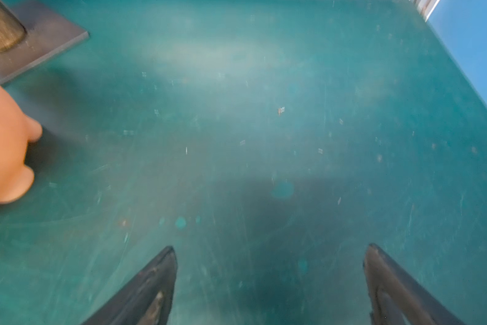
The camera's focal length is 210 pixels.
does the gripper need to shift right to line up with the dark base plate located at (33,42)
no

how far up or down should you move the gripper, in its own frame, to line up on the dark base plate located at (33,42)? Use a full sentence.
The gripper's vertical error to the dark base plate located at (33,42), expressed in its own frame, is 7.8 centimeters up.

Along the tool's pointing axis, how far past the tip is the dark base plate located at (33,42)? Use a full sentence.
Along the gripper's pointing direction, the dark base plate located at (33,42) lies ahead of the fingertips by 22.6 centimeters.

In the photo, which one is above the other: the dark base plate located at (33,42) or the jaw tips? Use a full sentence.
The dark base plate located at (33,42) appears above the jaw tips in the photo.

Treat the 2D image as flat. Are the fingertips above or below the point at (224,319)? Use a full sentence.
In the 2D image, the fingertips are above the point at (224,319).

